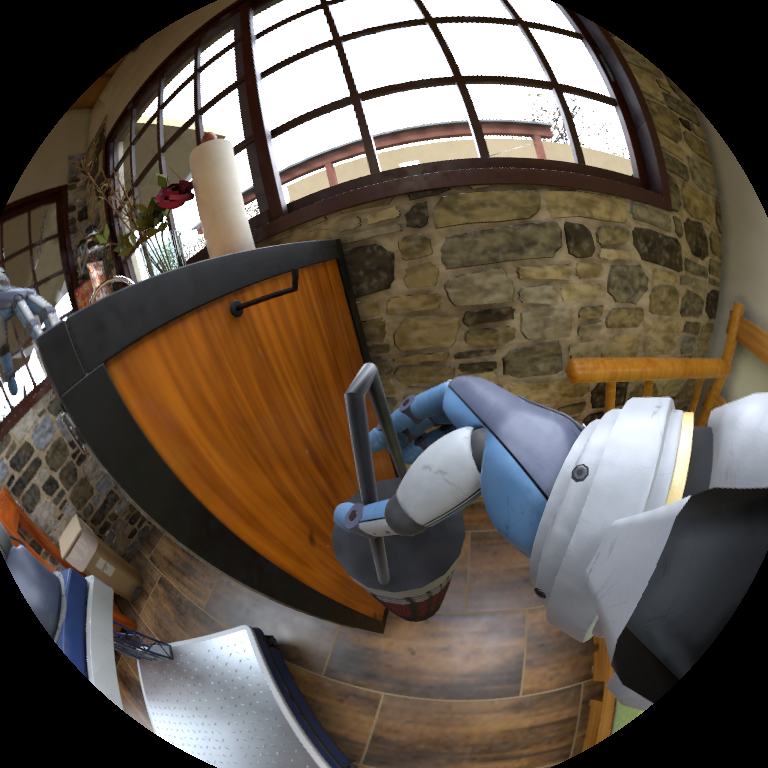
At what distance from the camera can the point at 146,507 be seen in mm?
102

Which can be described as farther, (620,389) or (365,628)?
(620,389)

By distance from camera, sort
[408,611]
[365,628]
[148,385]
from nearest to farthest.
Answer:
[148,385] → [408,611] → [365,628]

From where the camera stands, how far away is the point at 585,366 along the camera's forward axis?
0.402 m

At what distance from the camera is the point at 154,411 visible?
5.00 inches

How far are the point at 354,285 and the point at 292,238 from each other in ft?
0.597

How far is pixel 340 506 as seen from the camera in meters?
0.120

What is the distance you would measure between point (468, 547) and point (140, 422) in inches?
35.81

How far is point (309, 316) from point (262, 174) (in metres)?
0.422

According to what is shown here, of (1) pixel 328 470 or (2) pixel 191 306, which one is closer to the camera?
(2) pixel 191 306

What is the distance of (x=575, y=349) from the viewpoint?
460 mm

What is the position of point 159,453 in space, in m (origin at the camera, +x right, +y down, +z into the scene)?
(-0.163, 0.050, 0.126)

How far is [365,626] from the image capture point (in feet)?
1.289

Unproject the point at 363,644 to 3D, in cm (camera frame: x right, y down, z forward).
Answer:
(-6.1, 77.9, 46.3)

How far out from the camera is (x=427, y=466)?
7.9cm

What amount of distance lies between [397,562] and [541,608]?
764 millimetres

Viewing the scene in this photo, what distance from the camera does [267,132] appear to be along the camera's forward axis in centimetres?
33.0

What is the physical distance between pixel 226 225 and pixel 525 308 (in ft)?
1.977

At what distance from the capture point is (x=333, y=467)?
38.3 centimetres

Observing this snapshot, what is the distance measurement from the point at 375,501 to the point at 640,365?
622 mm

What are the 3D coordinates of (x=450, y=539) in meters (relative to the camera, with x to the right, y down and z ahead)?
(0.049, 0.115, 0.158)

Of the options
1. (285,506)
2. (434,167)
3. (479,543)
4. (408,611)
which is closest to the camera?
(408,611)

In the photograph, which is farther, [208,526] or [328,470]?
[328,470]
